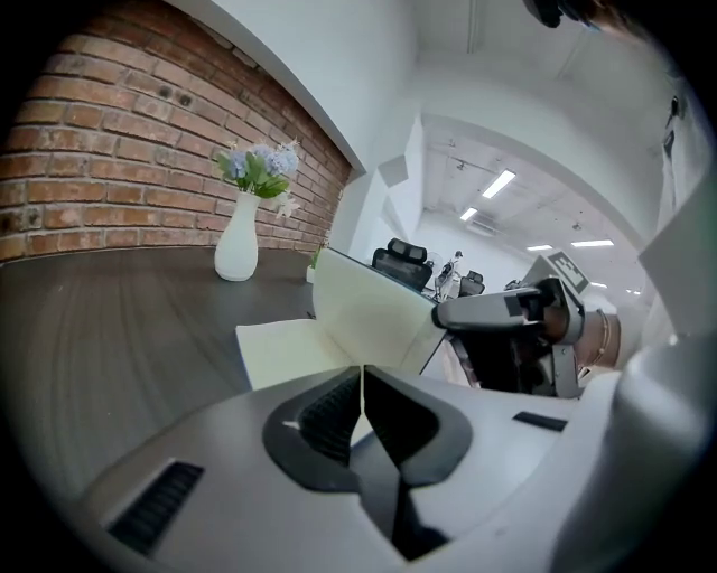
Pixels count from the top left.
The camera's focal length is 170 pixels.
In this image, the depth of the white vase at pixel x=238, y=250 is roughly 0.317 meters.
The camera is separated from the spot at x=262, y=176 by 0.268 meters.
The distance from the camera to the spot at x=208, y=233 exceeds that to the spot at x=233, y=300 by 0.189 meters.
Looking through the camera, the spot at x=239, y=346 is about 0.184 meters away.
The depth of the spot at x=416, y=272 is 1.330 meters.
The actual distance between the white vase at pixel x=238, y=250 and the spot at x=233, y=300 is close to 0.120 meters.
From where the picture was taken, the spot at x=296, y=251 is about 0.928 meters away.
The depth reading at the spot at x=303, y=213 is 0.867 meters.
